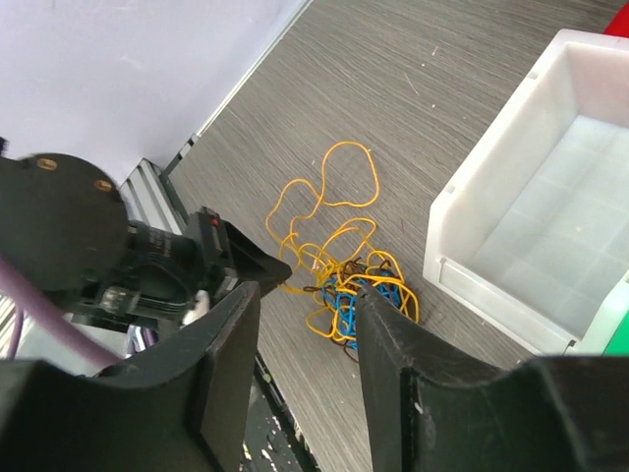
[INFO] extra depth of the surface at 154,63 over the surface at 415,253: 26.4 cm
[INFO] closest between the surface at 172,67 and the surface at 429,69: The surface at 429,69
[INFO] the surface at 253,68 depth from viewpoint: 61.5 cm
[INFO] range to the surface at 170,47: 62.0 cm
